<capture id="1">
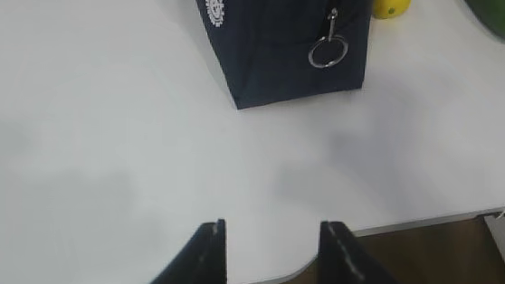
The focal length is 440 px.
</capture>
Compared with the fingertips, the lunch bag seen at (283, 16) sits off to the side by 0.9 cm right.
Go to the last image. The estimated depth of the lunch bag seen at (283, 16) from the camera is 29.9 cm.
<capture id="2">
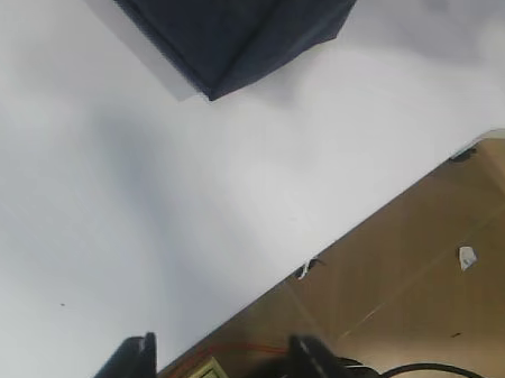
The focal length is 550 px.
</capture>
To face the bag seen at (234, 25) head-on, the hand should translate 0.8 cm right and 6.9 cm up.
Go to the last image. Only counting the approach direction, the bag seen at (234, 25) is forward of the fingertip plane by 21.1 cm.
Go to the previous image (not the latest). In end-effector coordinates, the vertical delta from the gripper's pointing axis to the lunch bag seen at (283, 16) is 4.1 cm up.
